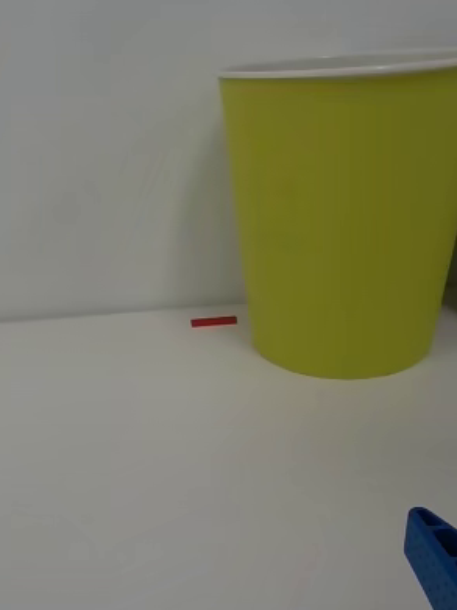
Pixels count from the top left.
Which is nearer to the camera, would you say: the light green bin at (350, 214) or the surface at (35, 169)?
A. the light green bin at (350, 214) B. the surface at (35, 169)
A.
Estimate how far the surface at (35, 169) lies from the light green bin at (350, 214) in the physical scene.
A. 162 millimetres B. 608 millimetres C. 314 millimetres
C.
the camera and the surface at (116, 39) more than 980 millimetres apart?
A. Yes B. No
B.
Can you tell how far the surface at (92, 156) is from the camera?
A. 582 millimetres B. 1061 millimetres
A.
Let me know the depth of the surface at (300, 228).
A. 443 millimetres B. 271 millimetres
A.
